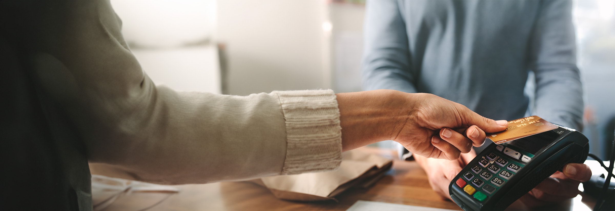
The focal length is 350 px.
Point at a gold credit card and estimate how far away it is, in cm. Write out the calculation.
Pixel: (521, 129)
Endpoints: (488, 137), (554, 124)
Size in pixels = √((554 − 488)² + (137 − 124)²) = 67 px
Physical size ≈ 8.1 cm
Distance from the camera = focal length × physical size / size in pixels = 350 × 8.1 / 67 = 42.3 cm
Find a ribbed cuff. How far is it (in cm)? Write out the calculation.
Pixel: (311, 131)
Endpoints: (308, 90), (314, 171)
Size in pixels = √((314 − 308)² + (171 − 90)²) = 81 px
Physical size ≈ 9.8 cm
Distance from the camera = focal length × physical size / size in pixels = 350 × 9.8 / 81 = 42.3 cm
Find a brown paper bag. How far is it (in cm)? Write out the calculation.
Pixel: (329, 180)
Endpoints: (252, 181), (391, 163)
Size in pixels = √((391 − 252)² + (181 − 163)²) = 140 px
Physical size ≈ 19.9 cm
Distance from the camera = focal length × physical size / size in pixels = 350 × 19.9 / 140 = 49.7 cm
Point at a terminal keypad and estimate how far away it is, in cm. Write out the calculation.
Pixel: (489, 173)
Endpoints: (463, 191), (531, 154)
Size in pixels = √((531 − 463)² + (191 − 154)²) = 77 px
Physical size ≈ 8.8 cm
Distance from the camera = focal length × physical size / size in pixels = 350 × 8.8 / 77 = 40.0 cm
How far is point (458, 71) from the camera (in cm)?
59.5
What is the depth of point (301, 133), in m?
0.42
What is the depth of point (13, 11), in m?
0.33
